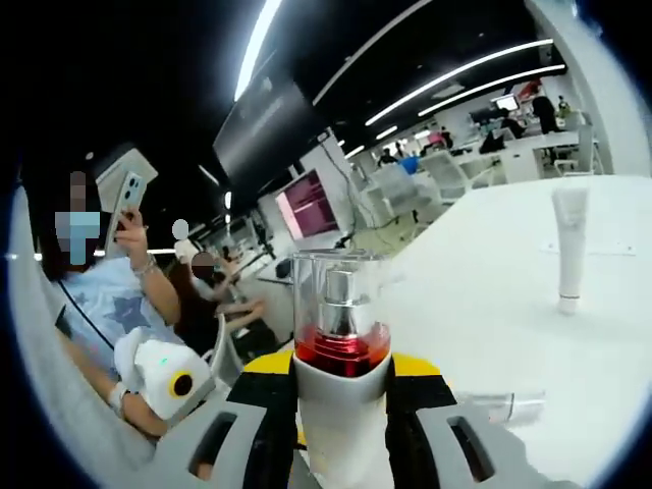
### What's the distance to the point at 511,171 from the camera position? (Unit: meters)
~1.479m.

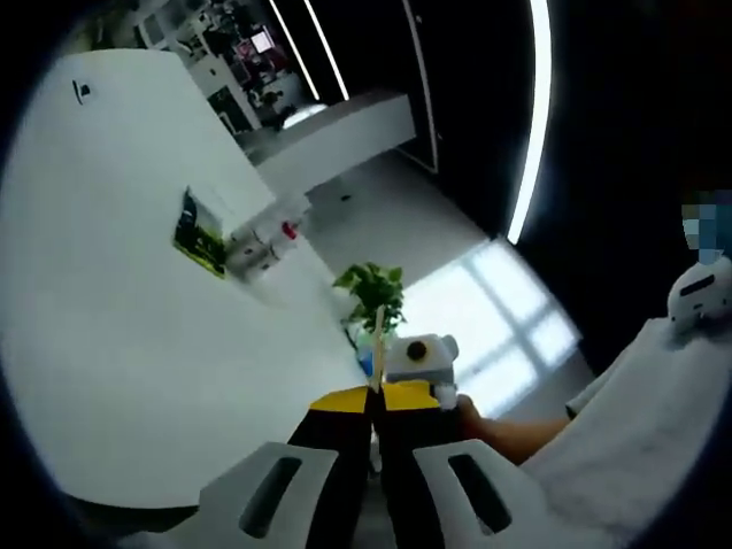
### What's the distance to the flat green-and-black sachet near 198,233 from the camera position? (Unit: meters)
~0.324m.

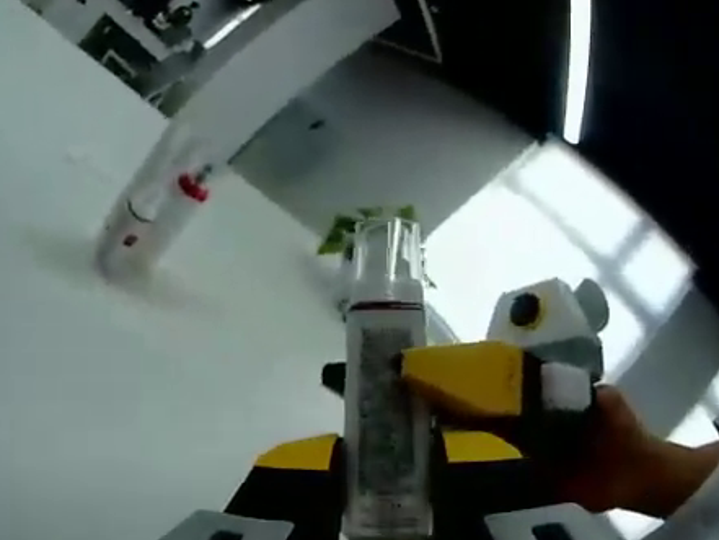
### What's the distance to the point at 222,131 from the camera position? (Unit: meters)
~2.583m.

